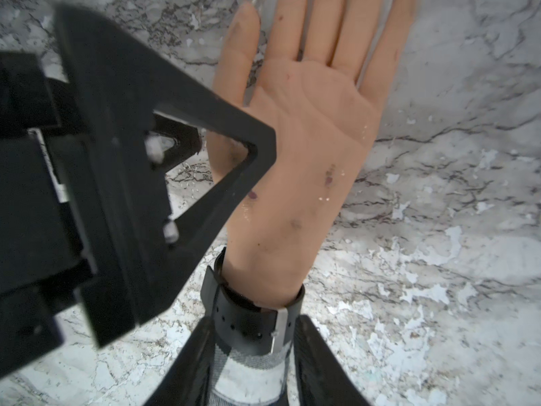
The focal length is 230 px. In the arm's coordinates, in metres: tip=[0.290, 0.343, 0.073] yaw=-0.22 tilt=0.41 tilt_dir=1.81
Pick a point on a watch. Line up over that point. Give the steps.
Watch: at (265, 330)
Where the gripper would land: (267, 268)
Error right in the image ~ 0.004 m
Error up in the image ~ -0.013 m
Image right, in the arm's axes = (cos(yaw), sin(yaw)) = (cos(-0.22), sin(-0.22)) = (0.976, -0.218)
Image up, in the arm's axes = (-sin(yaw), cos(yaw)) = (0.218, 0.976)
Move = error right * image right + error up * image up = 0.004 * (0.976, -0.218) + (-0.013) * (0.218, 0.976) = (0.001, -0.014) m
Target = tip + move = (0.290, 0.343) + (0.001, -0.014) = (0.291, 0.329) m
Distance to move = sqrt(0.001**2 + (-0.014)**2) = 0.014 m
Lined up before the move (within 0.02 m)? 0.014 < 0.02, so yes
